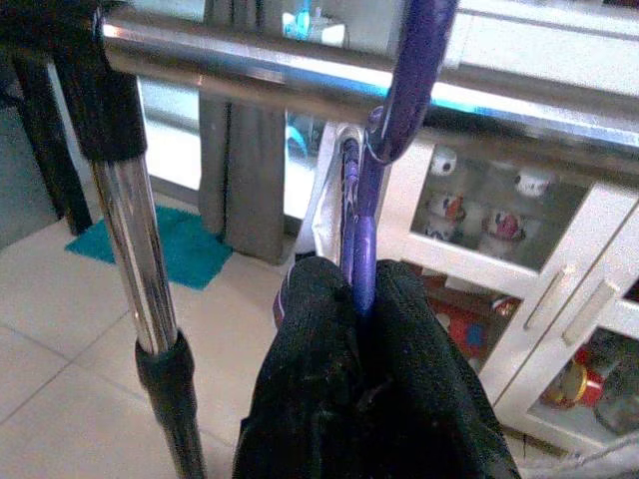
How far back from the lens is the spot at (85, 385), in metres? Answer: About 0.931 metres.
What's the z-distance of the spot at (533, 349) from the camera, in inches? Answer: About 29.1 inches.
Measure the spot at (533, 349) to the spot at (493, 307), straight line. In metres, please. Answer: About 0.099 metres.
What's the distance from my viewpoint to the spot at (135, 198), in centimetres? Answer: About 17.6 centimetres.
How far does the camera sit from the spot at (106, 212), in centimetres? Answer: About 17.5 centimetres.
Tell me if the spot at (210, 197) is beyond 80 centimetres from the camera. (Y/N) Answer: Y.
